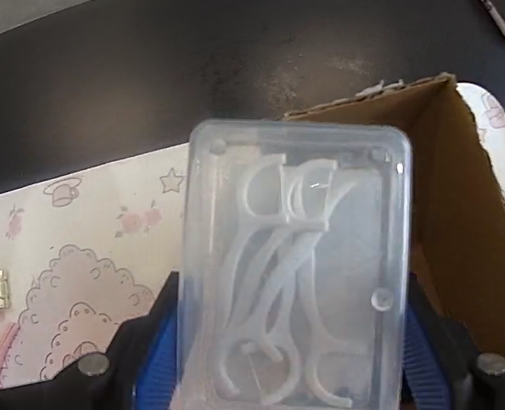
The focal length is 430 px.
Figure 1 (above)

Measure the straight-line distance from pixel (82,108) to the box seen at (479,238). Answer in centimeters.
Roughly 32 centimeters.
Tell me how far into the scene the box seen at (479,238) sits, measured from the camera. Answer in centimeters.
It's roughly 22 centimeters from the lens.
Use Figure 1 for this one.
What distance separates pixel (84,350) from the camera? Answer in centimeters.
Around 31 centimeters.
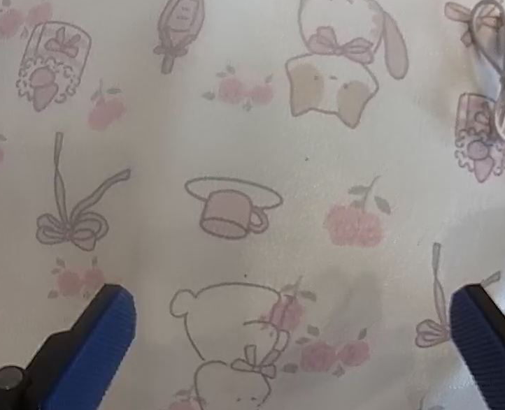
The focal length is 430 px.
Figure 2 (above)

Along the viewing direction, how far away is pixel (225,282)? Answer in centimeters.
I'd estimate 16 centimeters.
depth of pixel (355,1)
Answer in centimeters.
Pixel (355,1) sits about 16 centimeters away.
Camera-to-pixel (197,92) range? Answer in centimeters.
I'd say 16 centimeters.
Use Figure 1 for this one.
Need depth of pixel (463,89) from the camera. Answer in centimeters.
Pixel (463,89) sits about 34 centimeters away.
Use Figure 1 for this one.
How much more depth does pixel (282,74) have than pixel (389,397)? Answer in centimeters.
Around 24 centimeters deeper.
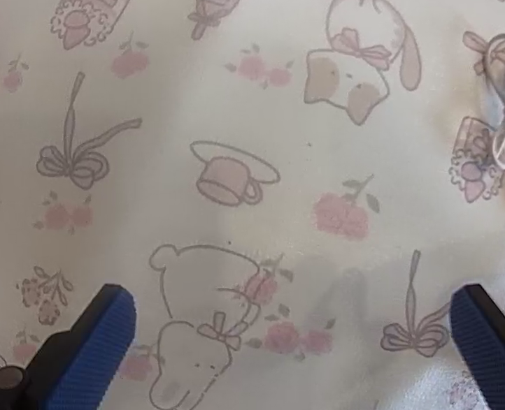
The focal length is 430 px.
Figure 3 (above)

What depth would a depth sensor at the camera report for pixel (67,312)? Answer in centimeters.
It's about 16 centimeters away.
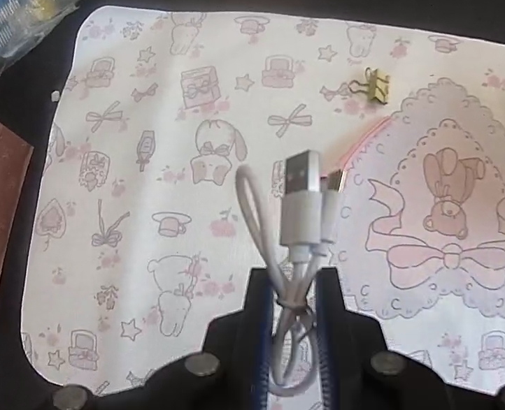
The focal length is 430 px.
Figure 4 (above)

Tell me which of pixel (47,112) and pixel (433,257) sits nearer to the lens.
Pixel (433,257), by the look of it.
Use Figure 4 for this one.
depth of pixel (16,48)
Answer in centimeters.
Around 41 centimeters.
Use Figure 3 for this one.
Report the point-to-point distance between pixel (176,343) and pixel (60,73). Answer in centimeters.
Roughly 12 centimeters in a straight line.
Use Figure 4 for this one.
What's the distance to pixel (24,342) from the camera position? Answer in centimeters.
Roughly 36 centimeters.
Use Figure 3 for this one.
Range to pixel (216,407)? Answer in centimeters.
About 16 centimeters.
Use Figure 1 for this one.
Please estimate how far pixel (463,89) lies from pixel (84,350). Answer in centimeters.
Estimated: 39 centimeters.
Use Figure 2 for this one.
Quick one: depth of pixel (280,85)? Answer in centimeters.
Pixel (280,85) sits about 16 centimeters away.
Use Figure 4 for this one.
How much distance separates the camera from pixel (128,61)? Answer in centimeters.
Approximately 42 centimeters.
